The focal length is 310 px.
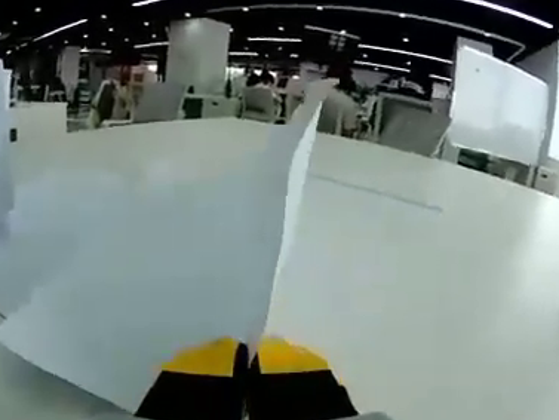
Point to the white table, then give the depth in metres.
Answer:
(467, 328), 0.162 metres

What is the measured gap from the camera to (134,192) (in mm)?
299

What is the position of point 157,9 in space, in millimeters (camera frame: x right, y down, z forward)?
(-2018, -3482, 4290)

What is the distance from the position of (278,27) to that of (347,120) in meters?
3.708

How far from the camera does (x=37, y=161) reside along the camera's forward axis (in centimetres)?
36.4

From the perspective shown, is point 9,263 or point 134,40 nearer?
point 9,263

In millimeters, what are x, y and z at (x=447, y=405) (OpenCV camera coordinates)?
(80, 89, 107)

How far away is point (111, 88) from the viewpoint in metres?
2.179

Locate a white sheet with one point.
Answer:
(178, 263)

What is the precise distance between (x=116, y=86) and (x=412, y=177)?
250.8 cm

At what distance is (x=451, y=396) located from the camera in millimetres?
113

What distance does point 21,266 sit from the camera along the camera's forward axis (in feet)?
0.482

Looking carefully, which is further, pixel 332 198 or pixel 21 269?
pixel 332 198

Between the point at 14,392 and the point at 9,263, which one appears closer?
the point at 14,392

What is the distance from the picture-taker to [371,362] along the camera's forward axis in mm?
135

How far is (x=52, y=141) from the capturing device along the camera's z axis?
49.3 cm

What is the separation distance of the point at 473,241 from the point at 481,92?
5.556 ft

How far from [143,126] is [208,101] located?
3126 millimetres

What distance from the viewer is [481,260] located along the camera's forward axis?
256 millimetres
